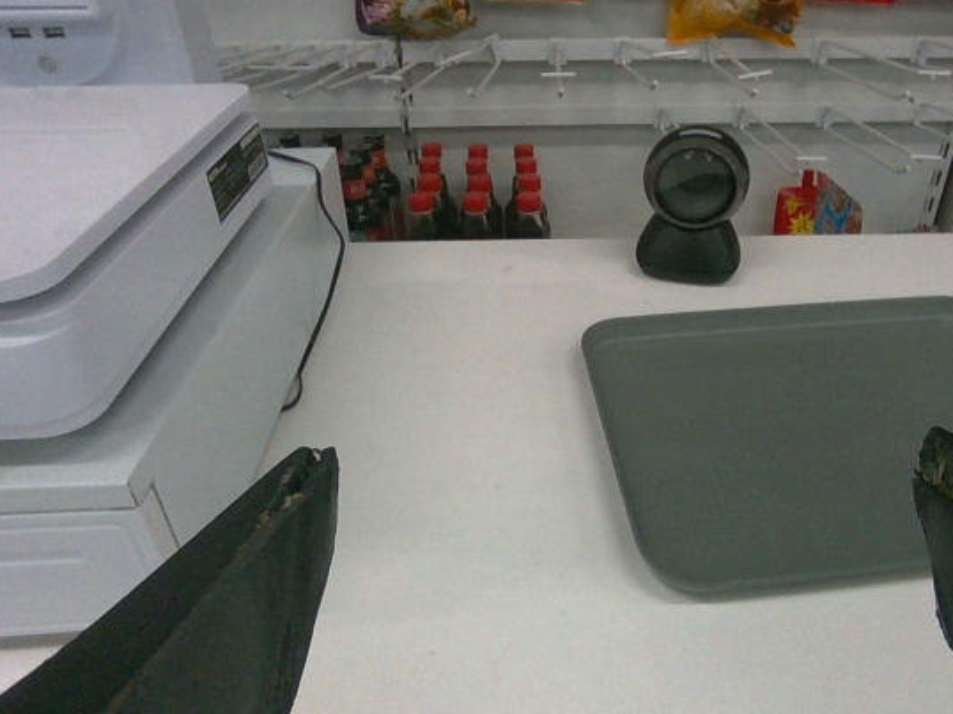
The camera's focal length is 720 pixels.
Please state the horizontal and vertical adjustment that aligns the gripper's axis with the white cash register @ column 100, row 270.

20.0 cm to the left, 7.0 cm down

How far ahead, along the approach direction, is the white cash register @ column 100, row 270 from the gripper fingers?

19.2 cm

